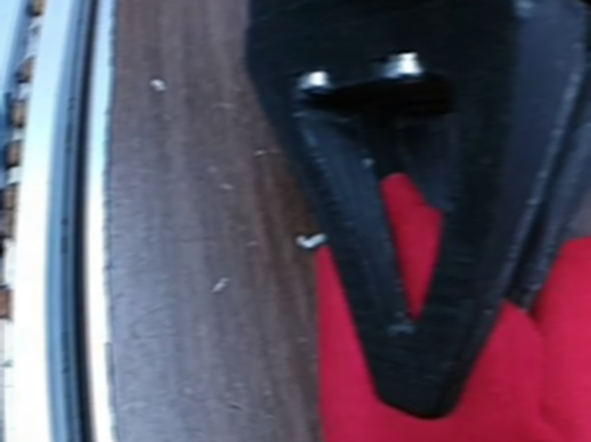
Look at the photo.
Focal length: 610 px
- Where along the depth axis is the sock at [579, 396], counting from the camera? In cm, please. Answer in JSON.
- {"result_cm": 11.9}
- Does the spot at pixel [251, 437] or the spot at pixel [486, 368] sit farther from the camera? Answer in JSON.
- {"result": "spot at pixel [251, 437]"}
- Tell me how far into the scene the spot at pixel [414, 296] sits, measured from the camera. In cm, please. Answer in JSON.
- {"result_cm": 11.2}
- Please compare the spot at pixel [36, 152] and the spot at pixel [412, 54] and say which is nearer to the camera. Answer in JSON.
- {"result": "spot at pixel [412, 54]"}
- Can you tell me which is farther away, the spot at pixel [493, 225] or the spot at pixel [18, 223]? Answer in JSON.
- {"result": "spot at pixel [18, 223]"}
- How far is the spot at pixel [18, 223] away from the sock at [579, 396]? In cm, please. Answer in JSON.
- {"result_cm": 14.2}
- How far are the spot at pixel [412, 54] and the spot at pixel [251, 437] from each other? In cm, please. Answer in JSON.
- {"result_cm": 8.8}
